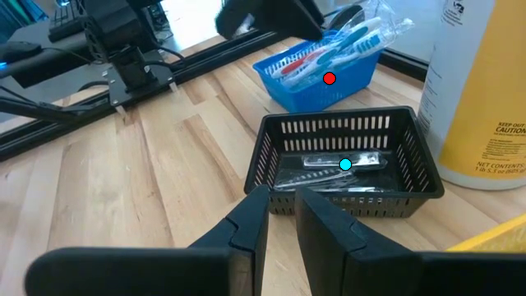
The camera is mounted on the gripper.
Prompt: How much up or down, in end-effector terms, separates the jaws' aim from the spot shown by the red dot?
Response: 2.1 cm up

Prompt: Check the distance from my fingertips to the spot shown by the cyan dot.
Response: roughly 19.3 cm

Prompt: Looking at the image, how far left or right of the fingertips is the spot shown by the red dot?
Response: 7.7 cm to the right

